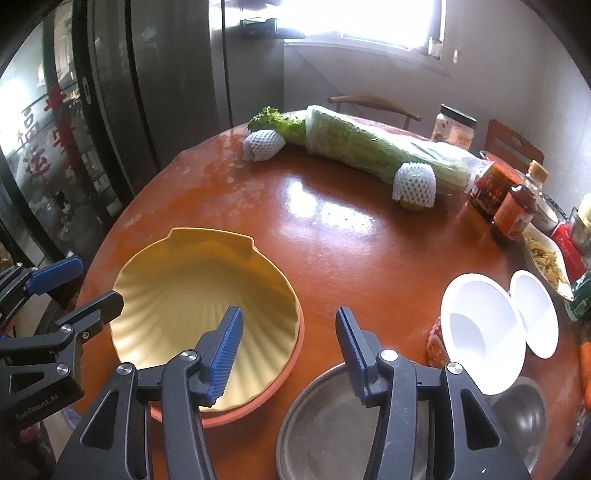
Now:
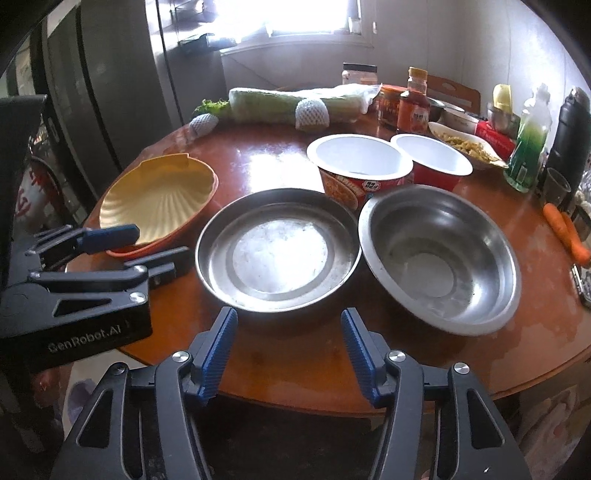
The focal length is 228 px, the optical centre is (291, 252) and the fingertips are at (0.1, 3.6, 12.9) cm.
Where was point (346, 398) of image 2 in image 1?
out of view
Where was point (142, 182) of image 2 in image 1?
[174, 262]
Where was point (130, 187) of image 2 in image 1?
[155, 269]
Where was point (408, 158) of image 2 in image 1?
[523, 339]
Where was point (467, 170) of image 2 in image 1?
[554, 343]
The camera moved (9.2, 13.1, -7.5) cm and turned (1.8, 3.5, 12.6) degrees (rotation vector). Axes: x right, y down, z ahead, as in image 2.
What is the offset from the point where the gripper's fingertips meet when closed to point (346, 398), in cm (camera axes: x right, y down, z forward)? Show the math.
In image 1: out of view, so can't triangulate
Estimated depth ≈ 11.7 cm
Right of the camera ≈ 3.4 cm
Down from the camera ≈ 9.0 cm
From the fingertips = (right, down, depth) - fingertips = (3.4, 9.0, 11.7) - (0.1, 3.6, 12.9) = (3.3, 5.4, -1.2) cm
Between the fingers? no
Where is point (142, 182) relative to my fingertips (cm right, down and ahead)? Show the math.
In image 1: (174, 262)
Lens distortion: too large to triangulate
Estimated depth ≈ 24.6 cm
Right of the camera ≈ -19.9 cm
Down from the camera ≈ -9.3 cm
From the fingertips = (right, down, depth) - fingertips = (-19.9, -9.3, 24.6) - (0.1, 3.6, 12.9) = (-20.0, -12.9, 11.7) cm
Between the fingers? no
